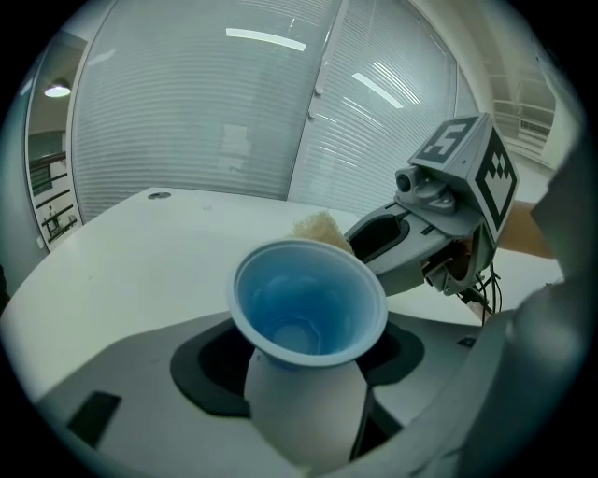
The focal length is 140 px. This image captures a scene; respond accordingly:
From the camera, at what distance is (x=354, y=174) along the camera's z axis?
558 millimetres

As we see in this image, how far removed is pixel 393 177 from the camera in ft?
2.055

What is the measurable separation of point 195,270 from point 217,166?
413mm

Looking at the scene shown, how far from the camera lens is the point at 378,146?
517 mm

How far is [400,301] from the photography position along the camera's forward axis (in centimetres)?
18.1

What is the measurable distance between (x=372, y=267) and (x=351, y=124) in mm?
601

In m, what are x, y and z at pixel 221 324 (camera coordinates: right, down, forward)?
(-0.044, 0.051, 0.068)

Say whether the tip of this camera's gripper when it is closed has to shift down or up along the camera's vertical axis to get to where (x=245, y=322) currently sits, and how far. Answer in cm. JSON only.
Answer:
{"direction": "up", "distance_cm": 2.0}

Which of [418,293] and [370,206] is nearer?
[418,293]

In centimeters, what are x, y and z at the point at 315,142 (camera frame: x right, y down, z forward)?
(6.4, -33.9, 45.0)

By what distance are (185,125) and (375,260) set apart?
599 millimetres

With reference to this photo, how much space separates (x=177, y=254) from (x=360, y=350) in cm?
21.6

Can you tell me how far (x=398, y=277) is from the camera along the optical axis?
79 mm

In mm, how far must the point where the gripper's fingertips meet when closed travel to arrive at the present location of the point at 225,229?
201

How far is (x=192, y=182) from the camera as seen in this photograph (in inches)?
16.12

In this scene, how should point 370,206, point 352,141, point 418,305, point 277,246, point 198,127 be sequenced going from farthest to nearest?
point 370,206, point 352,141, point 198,127, point 418,305, point 277,246

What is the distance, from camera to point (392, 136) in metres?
0.507

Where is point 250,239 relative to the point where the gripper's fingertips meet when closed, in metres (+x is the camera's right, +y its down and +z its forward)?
(-0.088, -0.048, 0.124)

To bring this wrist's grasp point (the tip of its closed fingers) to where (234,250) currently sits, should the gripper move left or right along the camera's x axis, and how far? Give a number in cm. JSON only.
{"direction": "left", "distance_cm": 10.2}

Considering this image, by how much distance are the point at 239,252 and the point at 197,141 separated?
0.439 meters

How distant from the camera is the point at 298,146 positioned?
17.47 inches

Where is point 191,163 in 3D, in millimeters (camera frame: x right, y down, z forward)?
(-360, -246, 378)

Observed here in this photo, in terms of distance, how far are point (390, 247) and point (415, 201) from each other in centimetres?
5.3

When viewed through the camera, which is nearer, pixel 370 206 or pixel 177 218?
pixel 177 218

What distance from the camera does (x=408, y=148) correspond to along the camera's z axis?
1.833 feet

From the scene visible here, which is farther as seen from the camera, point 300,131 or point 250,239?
point 300,131

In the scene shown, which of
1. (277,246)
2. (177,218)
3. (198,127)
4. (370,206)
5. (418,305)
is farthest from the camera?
(370,206)
